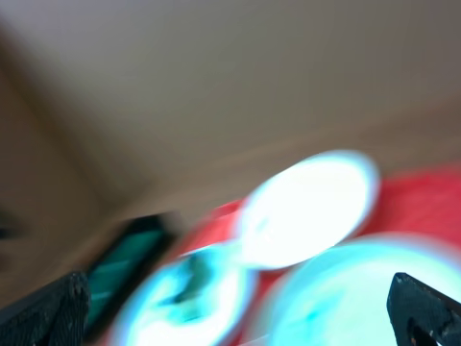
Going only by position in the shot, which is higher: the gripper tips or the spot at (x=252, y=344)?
In the shot, the gripper tips appear higher than the spot at (x=252, y=344).

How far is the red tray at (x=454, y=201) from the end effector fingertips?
That's about 12.4 inches.

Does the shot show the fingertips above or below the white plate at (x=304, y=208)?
In the shot, the fingertips are below the white plate at (x=304, y=208).

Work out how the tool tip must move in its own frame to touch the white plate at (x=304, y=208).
Move the gripper 3.5 inches right, 6.1 inches down and 11.9 inches forward.

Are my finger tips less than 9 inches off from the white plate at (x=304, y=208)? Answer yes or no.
No.

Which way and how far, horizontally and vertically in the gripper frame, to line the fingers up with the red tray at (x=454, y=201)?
Aligning the claw with the red tray at (x=454, y=201) in gripper coordinates takes 8.7 inches right and 3.5 inches down.

